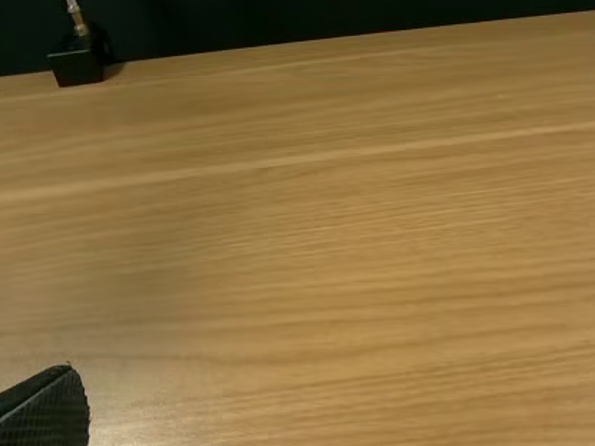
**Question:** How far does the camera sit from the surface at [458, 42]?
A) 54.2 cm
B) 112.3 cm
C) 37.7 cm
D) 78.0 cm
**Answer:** A) 54.2 cm

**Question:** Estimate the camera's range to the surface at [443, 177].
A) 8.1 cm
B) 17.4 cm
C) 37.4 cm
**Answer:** C) 37.4 cm

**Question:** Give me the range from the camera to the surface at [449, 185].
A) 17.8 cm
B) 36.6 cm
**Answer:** B) 36.6 cm

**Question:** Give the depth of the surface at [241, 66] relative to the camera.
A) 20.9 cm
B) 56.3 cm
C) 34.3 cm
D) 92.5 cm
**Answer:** B) 56.3 cm

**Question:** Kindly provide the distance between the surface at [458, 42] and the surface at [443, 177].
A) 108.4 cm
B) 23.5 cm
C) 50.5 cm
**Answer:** B) 23.5 cm

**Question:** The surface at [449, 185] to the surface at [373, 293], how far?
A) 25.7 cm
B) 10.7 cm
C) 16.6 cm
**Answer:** B) 10.7 cm

